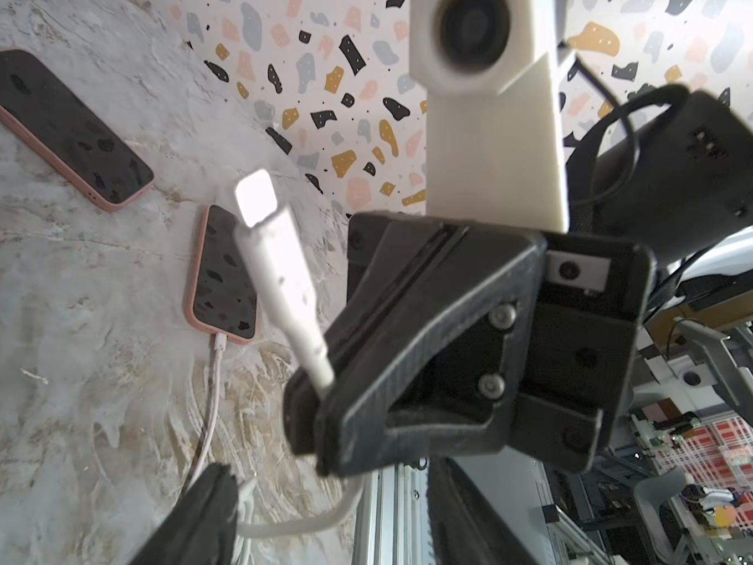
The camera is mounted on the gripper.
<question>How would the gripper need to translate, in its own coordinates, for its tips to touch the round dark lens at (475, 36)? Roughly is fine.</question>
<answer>Right by 4 cm; up by 9 cm; forward by 6 cm.</answer>
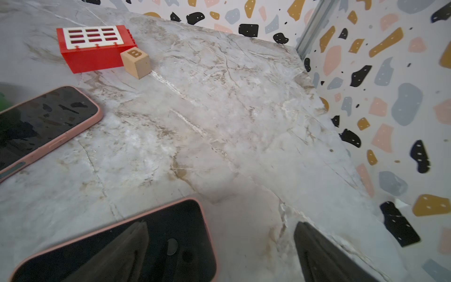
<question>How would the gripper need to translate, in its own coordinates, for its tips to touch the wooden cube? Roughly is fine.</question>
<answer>Left by 13 cm; up by 8 cm; forward by 20 cm.</answer>
